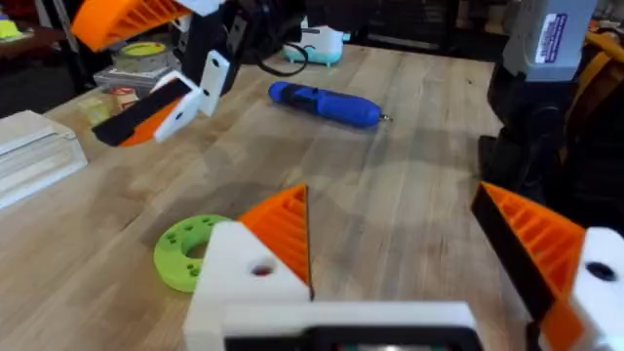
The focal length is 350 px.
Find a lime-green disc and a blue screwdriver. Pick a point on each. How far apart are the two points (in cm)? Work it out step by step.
Lime-green disc: pixel (178, 267), depth ≈ 32.9 cm
Blue screwdriver: pixel (345, 108), depth ≈ 56.7 cm
Difference in the image plane ≈ 26.4 cm
Depth difference = 56.7 - 32.9 = 23.8 cm
Straight-line distance = sqrt(difference in the image plane^2 + depth difference^2) = sqrt(26.4^2 + 23.8^2) = 35.5 cm
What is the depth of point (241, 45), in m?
0.295
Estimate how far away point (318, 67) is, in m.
0.797
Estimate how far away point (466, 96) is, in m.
0.692
